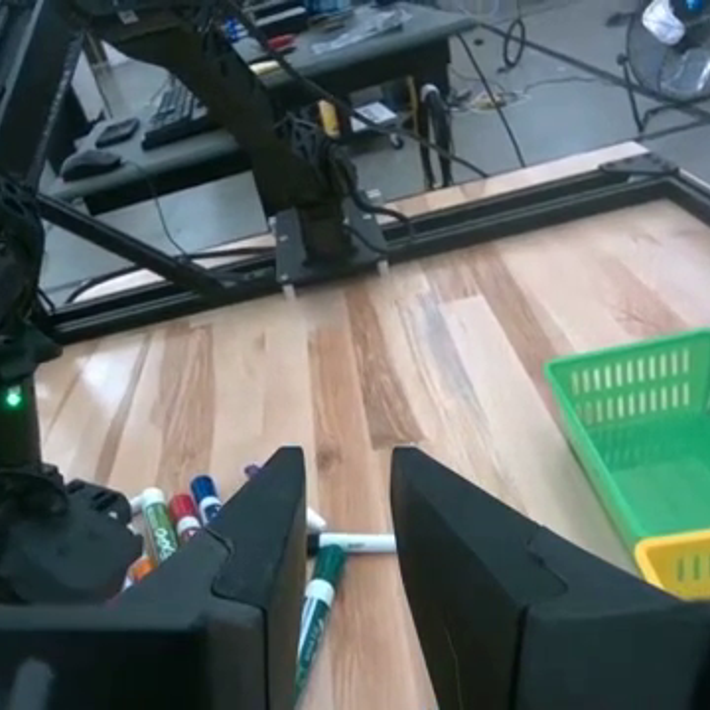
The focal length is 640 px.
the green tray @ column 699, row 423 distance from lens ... 0.415 m
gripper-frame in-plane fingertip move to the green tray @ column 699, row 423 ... right by 0.261 m, down by 0.129 m
